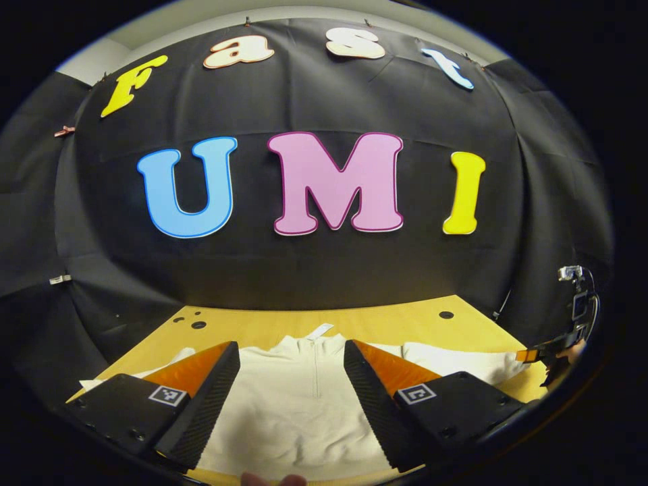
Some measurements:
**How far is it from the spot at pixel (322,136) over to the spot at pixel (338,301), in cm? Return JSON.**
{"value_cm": 57.9}

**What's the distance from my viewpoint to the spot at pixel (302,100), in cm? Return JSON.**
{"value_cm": 47.3}

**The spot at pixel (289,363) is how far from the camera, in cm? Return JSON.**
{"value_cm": 44.3}

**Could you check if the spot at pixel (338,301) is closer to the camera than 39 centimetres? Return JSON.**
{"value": false}

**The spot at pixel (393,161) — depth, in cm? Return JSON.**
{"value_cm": 53.9}

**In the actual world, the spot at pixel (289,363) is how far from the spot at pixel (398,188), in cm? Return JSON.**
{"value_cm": 59.0}

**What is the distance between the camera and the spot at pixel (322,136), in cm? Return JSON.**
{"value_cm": 50.8}

